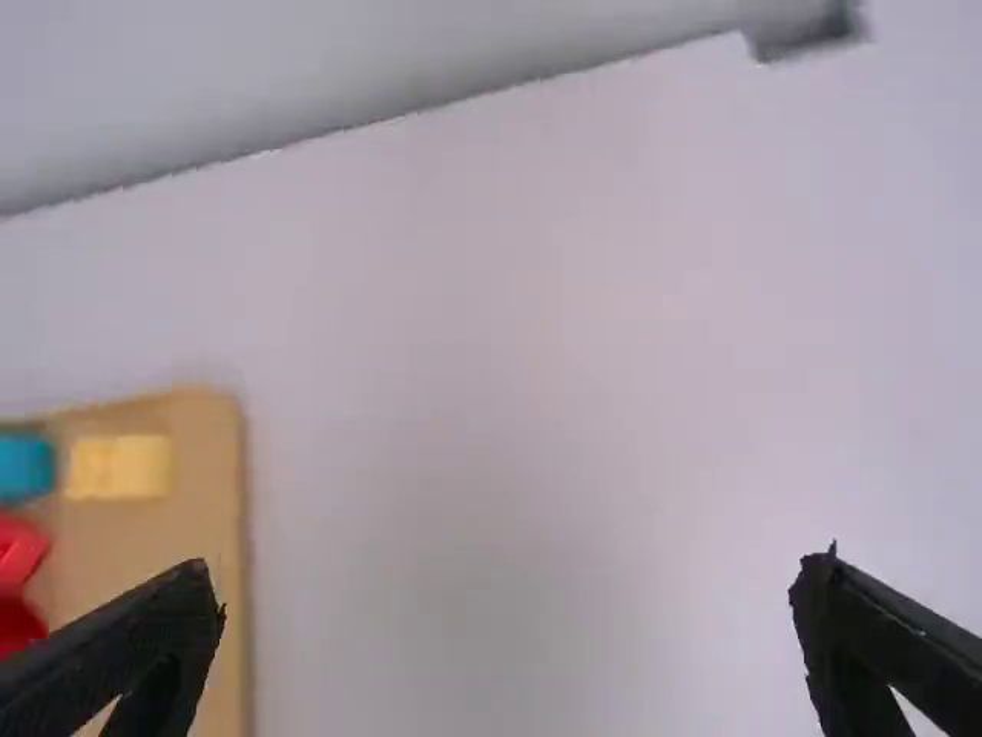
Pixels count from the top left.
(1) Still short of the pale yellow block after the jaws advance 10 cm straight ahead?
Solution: Yes
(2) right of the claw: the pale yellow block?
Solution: No
